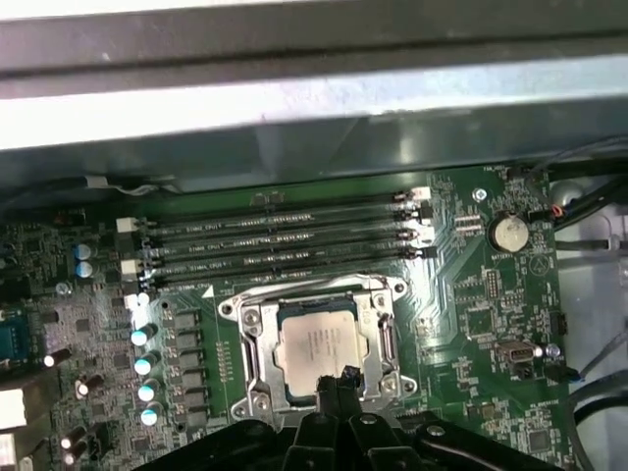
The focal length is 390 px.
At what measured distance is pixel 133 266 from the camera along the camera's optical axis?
187 millimetres

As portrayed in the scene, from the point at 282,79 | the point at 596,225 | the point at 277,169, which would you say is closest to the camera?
the point at 282,79

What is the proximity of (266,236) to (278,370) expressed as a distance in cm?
7.1

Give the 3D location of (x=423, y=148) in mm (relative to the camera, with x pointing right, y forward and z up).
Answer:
(46, 161, 38)

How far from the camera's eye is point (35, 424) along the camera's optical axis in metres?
0.189

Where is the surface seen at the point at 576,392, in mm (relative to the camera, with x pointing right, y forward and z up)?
(142, 207, -81)

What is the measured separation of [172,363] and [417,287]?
140 millimetres

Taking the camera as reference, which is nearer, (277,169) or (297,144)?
(297,144)

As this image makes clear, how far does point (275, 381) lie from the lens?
0.206m

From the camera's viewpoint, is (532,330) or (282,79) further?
(532,330)

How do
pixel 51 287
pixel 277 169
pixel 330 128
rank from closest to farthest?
pixel 330 128
pixel 277 169
pixel 51 287

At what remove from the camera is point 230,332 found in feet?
0.688

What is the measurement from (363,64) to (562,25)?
0.035 metres

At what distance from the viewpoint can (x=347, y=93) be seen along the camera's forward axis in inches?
2.46

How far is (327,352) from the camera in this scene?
207 mm

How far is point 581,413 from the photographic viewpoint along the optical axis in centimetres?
23.4

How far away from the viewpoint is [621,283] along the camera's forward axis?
0.245 meters

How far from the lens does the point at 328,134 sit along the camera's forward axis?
0.123 m

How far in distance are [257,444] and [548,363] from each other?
0.201 metres

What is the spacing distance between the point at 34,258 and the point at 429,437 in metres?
0.206

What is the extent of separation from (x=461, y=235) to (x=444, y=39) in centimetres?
17.3

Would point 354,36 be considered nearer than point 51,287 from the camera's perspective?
Yes

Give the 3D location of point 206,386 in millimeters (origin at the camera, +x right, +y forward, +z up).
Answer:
(-57, 209, -79)
